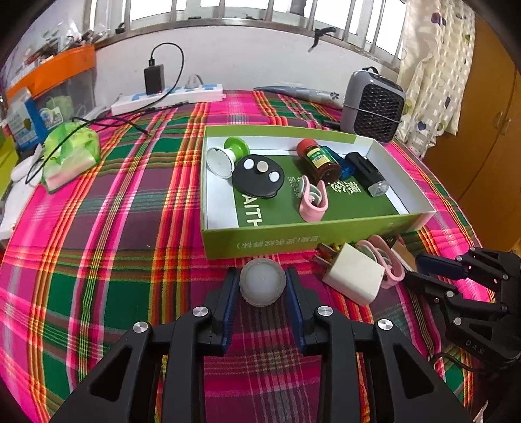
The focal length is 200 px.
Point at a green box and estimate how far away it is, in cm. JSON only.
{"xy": [302, 240], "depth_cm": 13.9}
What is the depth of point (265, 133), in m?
0.219
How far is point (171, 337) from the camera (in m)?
0.064
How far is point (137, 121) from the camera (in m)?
0.282
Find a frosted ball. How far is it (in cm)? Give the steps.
Location: (262, 281)
Opposite edges: (262, 257), (262, 307)
Size in the image = 307 - 257 = 50 px
Physical size ≈ 3.0 cm
Depth = focal length * physical size / size in the image = 200 * 3.0 / 50 = 12.0 cm
